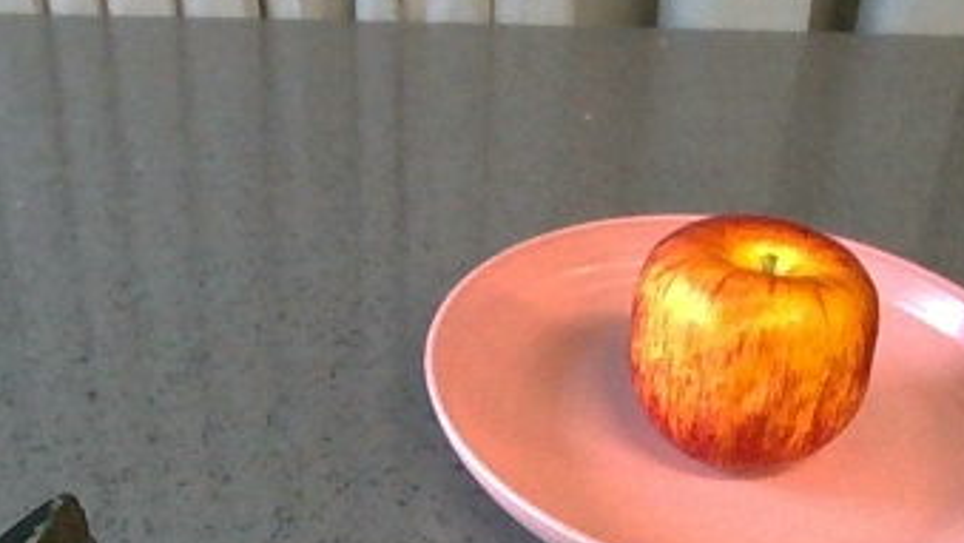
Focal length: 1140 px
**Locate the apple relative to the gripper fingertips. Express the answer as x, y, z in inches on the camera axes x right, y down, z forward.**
2.8, -0.4, 7.9

